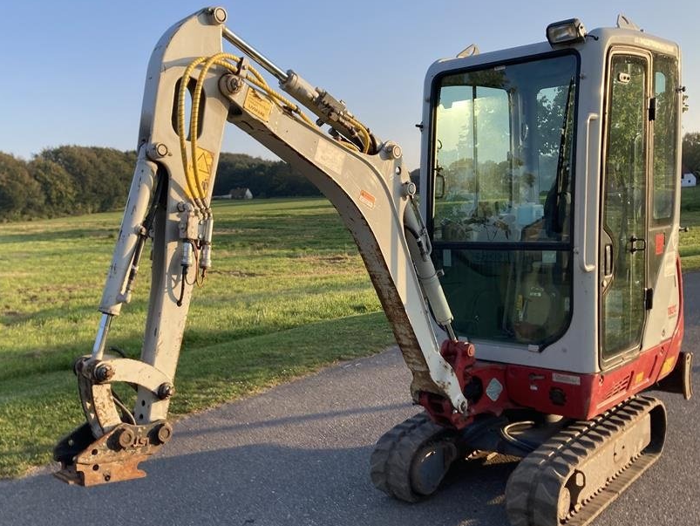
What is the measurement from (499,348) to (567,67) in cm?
195

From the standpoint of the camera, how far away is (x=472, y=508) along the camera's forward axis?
193 inches

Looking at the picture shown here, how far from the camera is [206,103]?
11.4 feet

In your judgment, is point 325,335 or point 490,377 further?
point 325,335

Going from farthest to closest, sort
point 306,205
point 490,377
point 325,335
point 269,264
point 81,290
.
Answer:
point 306,205
point 269,264
point 81,290
point 325,335
point 490,377

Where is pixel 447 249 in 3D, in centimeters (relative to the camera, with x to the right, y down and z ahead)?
(75, -11, 547)

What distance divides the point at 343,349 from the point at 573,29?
5.94 metres

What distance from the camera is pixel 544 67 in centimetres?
486

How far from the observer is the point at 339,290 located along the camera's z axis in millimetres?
17204

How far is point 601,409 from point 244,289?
15.4 meters

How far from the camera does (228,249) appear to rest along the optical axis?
3282 cm

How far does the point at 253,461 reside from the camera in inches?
231

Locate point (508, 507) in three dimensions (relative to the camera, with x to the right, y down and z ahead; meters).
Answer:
(0.99, 1.52, 4.39)

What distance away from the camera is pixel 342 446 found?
6.12 m

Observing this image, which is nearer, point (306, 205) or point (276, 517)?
point (276, 517)

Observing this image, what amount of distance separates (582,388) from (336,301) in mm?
10090

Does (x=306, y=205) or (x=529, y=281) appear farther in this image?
(x=306, y=205)

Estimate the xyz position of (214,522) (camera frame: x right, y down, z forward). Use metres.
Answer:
(-0.92, 1.78, 4.78)

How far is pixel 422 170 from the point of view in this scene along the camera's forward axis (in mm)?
5654

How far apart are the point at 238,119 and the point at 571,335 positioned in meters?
2.61

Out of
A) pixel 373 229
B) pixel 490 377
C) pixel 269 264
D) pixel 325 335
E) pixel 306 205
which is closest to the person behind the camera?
pixel 373 229

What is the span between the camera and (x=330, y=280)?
66.9 feet

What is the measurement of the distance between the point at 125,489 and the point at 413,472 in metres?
2.23
